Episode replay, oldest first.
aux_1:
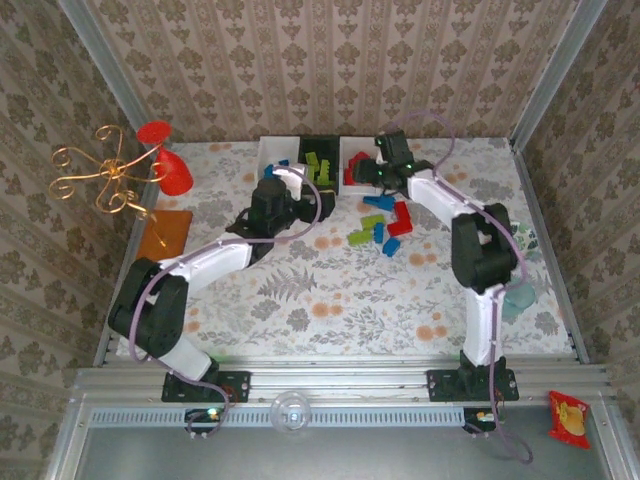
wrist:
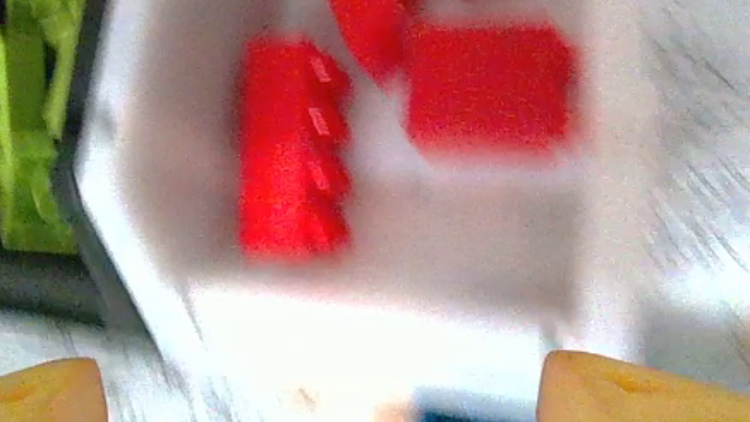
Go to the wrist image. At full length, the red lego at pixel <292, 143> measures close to 6.2 cm.
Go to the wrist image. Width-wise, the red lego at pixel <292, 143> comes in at 3.1 cm.
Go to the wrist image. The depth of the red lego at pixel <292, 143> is 18.9 cm.
